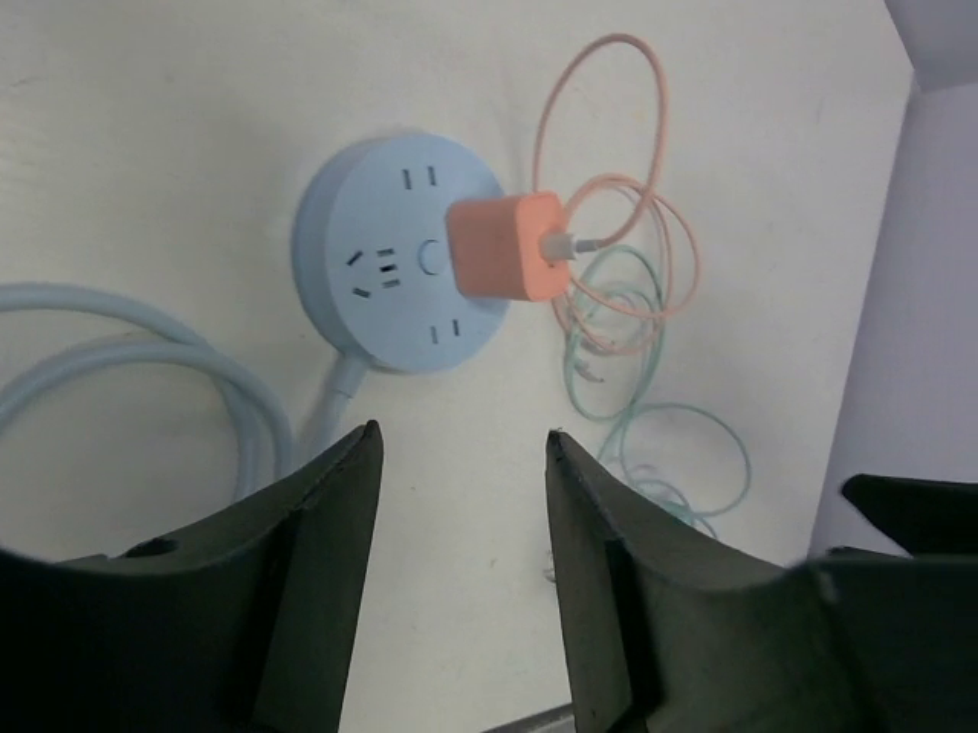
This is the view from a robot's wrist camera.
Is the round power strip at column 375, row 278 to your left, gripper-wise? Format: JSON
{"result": true}
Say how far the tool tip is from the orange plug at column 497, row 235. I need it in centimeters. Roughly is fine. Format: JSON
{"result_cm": 11}
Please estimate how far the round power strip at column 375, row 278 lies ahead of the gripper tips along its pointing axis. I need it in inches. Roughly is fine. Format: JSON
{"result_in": 4}
